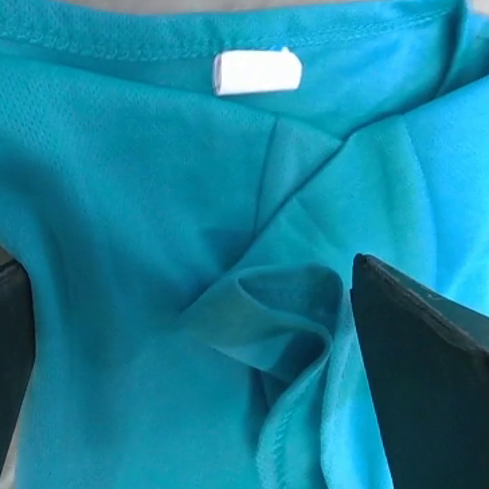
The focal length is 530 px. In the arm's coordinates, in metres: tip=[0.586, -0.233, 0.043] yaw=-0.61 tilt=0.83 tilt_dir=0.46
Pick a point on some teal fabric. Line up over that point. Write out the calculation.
Teal fabric: pixel (187, 225)
Spot straight below the gripper: (181, 252)
Gap right in the picture: about 0.002 m
Gap up in the picture: about 0.008 m
Picture right, in the arm's axes = (cos(yaw), sin(yaw)) = (cos(-0.61), sin(-0.61)) = (0.820, -0.573)
Picture up, in the arm's axes = (-sin(yaw), cos(yaw)) = (0.573, 0.820)
Move = gap right * picture right + gap up * picture up = 0.002 * (0.820, -0.573) + 0.008 * (0.573, 0.820) = (0.006, 0.005) m
New position = tip + move = (0.586, -0.233) + (0.006, 0.005) = (0.592, -0.228) m
Distance to move = sqrt(0.006^2 + 0.005^2) = 0.008 m
Lined up to begin with (within 0.02 m)? 0.008 < 0.02, so yes
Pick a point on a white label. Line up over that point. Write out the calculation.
White label: pixel (241, 70)
Spot straight below the gripper: (181, 252)
Gap right in the picture: about 0.020 m
Gap up in the picture: about 0.054 m
Picture right, in the arm's axes = (cos(yaw), sin(yaw)) = (cos(-0.61), sin(-0.61)) = (0.820, -0.573)
Picture up, in the arm's axes = (-sin(yaw), cos(yaw)) = (0.573, 0.820)
Move = gap right * picture right + gap up * picture up = 0.020 * (0.820, -0.573) + 0.054 * (0.573, 0.820) = (0.047, 0.033) m
New position = tip + move = (0.586, -0.233) + (0.047, 0.033) = (0.633, -0.200) m
Distance to move = sqrt(0.047^2 + 0.033^2) = 0.057 m
Lined up to begin with (within 0.02 m)? 0.057 >= 0.02, so no
